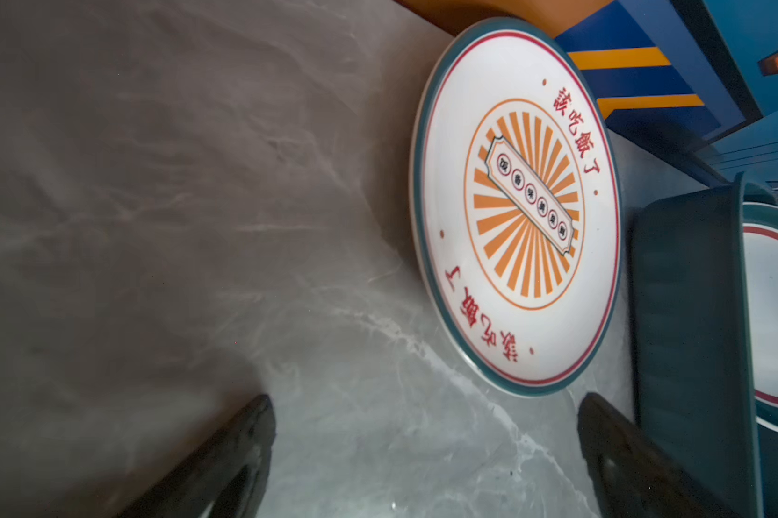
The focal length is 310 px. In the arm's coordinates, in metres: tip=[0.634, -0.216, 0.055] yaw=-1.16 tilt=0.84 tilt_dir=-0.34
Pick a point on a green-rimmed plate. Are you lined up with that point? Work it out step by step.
Green-rimmed plate: at (512, 185)
Where the gripper would land if lowered vertically: (371, 383)
Gap right in the image ≈ 0.079 m
Gap up in the image ≈ 0.083 m
Image right, in the arm's axes = (cos(yaw), sin(yaw)) = (cos(-1.16), sin(-1.16)) = (0.399, -0.917)
Image up, in the arm's axes = (-sin(yaw), cos(yaw)) = (0.917, 0.399)
Move = gap right × image right + gap up × image up = 0.079 × (0.399, -0.917) + 0.083 × (0.917, 0.399) = (0.108, -0.039) m
Goal = tip + move = (0.634, -0.216) + (0.108, -0.039) = (0.742, -0.255) m
Distance to move = √(0.108² + (-0.039)²) = 0.115 m
Lined up (within 0.02 m)? 0.115 ≥ 0.02, so no
